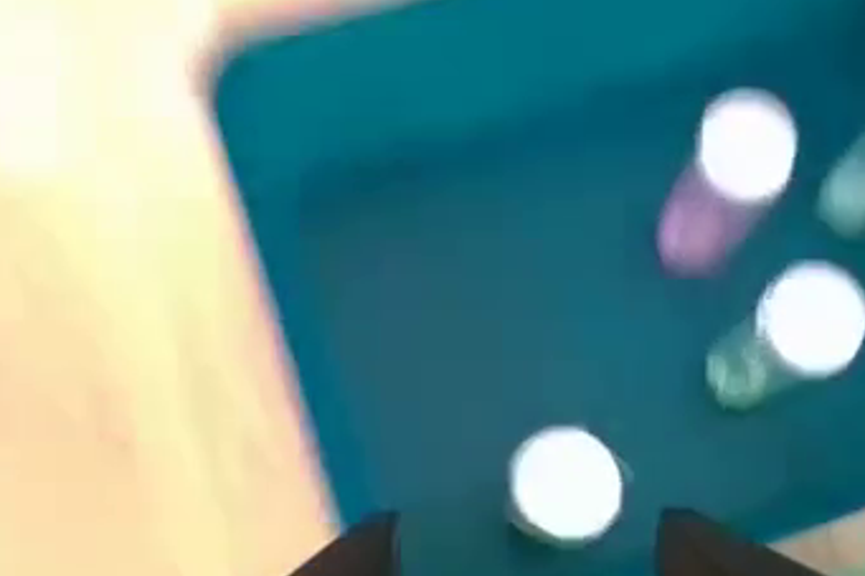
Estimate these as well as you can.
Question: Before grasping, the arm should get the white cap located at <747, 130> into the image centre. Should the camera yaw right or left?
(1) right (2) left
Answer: (1)

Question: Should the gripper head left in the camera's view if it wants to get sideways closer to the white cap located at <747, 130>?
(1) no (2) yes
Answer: (1)

